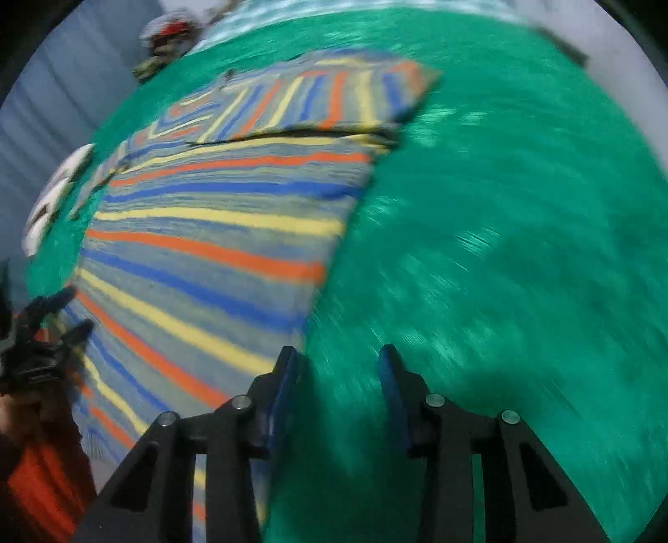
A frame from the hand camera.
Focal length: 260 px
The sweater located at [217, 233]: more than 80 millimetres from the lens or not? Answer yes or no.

yes

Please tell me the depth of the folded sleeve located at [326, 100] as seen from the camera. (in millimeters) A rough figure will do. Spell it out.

one hundred ninety-six millimetres

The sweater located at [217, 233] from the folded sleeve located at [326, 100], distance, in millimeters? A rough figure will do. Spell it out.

one hundred fifty-eight millimetres

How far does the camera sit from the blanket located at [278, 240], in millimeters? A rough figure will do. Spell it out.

one hundred fifty-four millimetres

